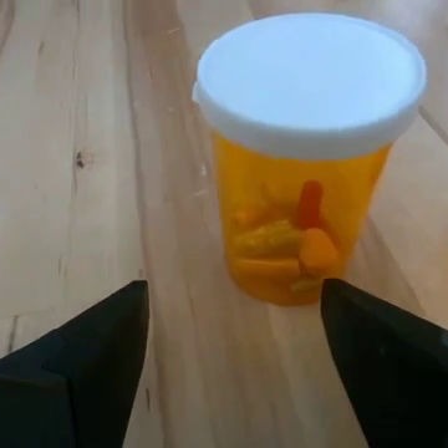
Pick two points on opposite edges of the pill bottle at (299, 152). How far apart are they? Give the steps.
Physical size ≈ 3.9 cm
Endpoints: (200, 106), (373, 187)
Size in pixels = √((373 - 200)² + (187 - 106)²) = 191 px
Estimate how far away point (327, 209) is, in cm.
8.5
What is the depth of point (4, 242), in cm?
14.4
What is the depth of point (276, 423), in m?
0.098
